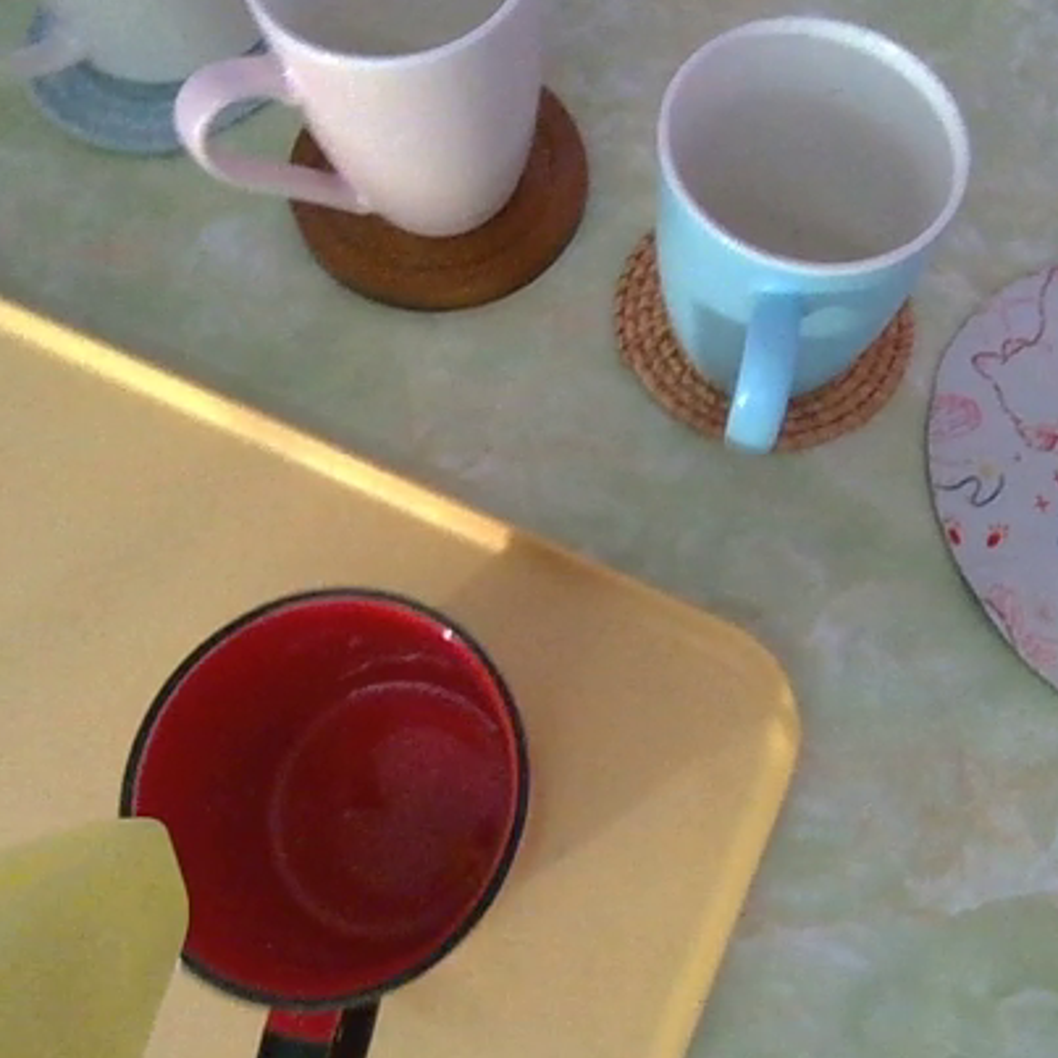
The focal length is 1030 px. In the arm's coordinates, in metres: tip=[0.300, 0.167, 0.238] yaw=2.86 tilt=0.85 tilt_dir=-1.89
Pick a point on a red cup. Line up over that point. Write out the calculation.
Red cup: pixel (332, 754)
Spot straight below the gripper: (654, 893)
Offset right in the picture ≈ -0.095 m
Offset up in the picture ≈ 0.039 m
Picture right, in the arm's axes = (cos(yaw), sin(yaw)) = (cos(2.86), sin(2.86)) = (-0.961, 0.278)
Picture up, in the arm's axes = (-sin(yaw), cos(yaw)) = (-0.278, -0.961)
Move = offset right × picture right + offset up × picture up = -0.095 × (-0.961, 0.278) + 0.039 × (-0.278, -0.961) = (0.080, -0.064) m
Goal = tip + move = (0.300, 0.167) + (0.080, -0.064) = (0.380, 0.103) m
Distance to move = √(0.080² + (-0.064)²) = 0.102 m
Lined up before moving (within 0.02 m)? 0.102 ≥ 0.02, so no
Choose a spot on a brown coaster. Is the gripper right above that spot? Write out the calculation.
Brown coaster: pixel (455, 271)
Spot straight below the gripper: (654, 893)
Offset right in the picture ≈ -0.068 m
Offset up in the picture ≈ 0.204 m
Picture right, in the arm's axes = (cos(yaw), sin(yaw)) = (cos(2.86), sin(2.86)) = (-0.961, 0.278)
Picture up, in the arm's axes = (-sin(yaw), cos(yaw)) = (-0.278, -0.961)
Move = offset right × picture right + offset up × picture up = -0.068 × (-0.961, 0.278) + 0.204 × (-0.278, -0.961) = (0.009, -0.215) m
Goal = tip + move = (0.300, 0.167) + (0.009, -0.215) = (0.309, -0.048) m
Distance to move = √(0.009² + (-0.215)²) = 0.215 m
Lined up (within 0.02 m)? 0.215 ≥ 0.02, so no
